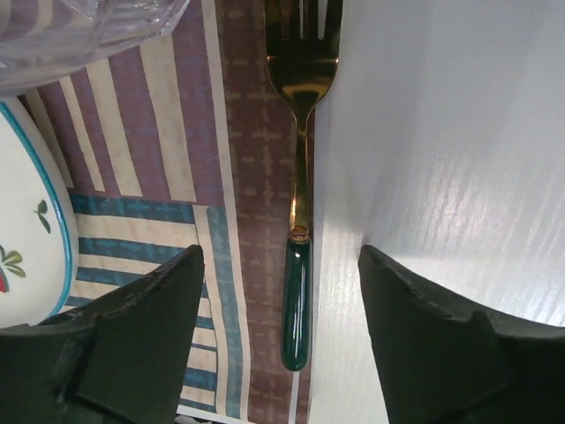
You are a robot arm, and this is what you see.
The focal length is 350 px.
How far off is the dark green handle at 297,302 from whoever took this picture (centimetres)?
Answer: 16.3 centimetres
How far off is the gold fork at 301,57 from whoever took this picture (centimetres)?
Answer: 11.3 centimetres
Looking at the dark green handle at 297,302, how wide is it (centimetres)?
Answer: 1.4 centimetres
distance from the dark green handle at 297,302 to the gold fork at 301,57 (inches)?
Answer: 4.2 inches
